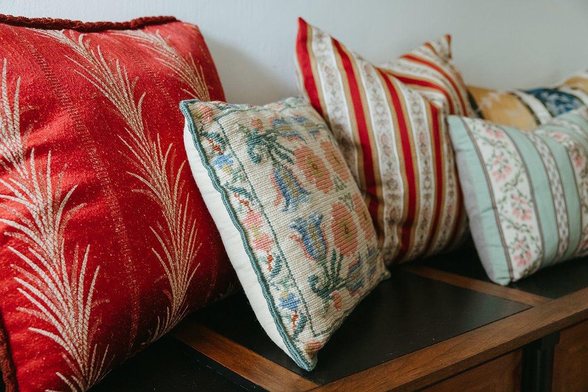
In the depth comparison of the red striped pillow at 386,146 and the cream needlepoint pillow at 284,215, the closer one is the cream needlepoint pillow.
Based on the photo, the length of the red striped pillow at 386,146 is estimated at 45.8 centimeters.
